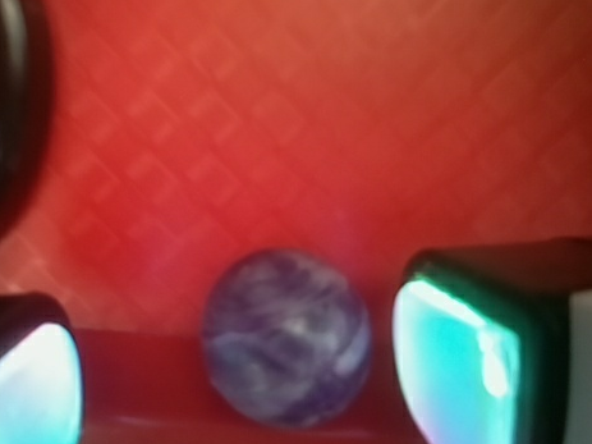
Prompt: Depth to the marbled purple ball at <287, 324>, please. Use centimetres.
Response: About 5.5 cm

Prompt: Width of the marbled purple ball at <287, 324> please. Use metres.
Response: About 0.024 m

